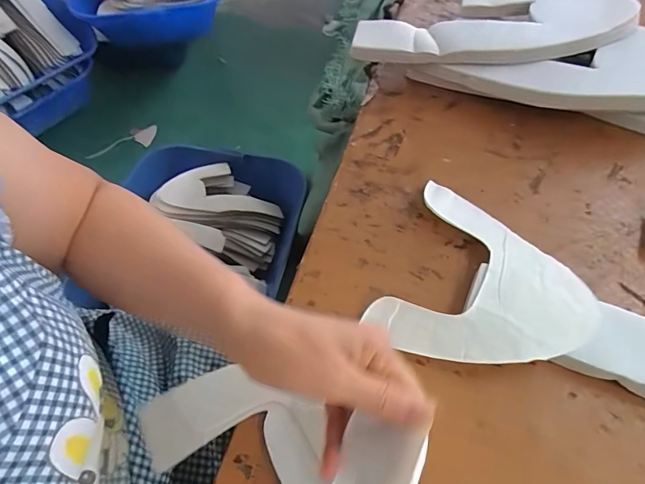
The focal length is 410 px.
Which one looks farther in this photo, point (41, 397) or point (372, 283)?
point (372, 283)

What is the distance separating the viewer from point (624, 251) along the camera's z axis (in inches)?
15.25

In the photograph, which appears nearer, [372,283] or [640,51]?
[372,283]

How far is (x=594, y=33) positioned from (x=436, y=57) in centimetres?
17.4

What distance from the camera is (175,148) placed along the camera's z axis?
1.218m

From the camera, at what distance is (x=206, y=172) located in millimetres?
1153

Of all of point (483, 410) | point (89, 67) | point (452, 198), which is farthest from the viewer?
point (89, 67)

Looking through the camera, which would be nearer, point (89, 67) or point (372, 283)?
point (372, 283)

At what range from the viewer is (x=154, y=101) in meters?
1.511

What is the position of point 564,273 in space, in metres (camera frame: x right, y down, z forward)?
(0.213, 0.028, 0.356)

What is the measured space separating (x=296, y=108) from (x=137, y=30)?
0.573m

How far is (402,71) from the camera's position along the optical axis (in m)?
0.525

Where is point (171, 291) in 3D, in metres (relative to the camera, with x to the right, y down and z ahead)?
(-0.113, 0.037, 0.302)

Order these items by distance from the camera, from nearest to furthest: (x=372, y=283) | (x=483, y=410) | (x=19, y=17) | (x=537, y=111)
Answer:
1. (x=483, y=410)
2. (x=372, y=283)
3. (x=537, y=111)
4. (x=19, y=17)

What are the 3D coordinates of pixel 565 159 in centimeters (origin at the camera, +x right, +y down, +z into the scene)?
(26.9, -9.1, 44.9)

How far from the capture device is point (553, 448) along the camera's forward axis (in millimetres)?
298

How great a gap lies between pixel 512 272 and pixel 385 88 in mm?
296

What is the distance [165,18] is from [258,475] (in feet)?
4.757

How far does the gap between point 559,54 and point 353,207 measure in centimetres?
29.7

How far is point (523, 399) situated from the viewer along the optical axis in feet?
1.038

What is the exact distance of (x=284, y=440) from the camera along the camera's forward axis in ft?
0.979

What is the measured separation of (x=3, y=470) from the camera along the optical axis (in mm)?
181

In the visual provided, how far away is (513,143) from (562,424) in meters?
0.300
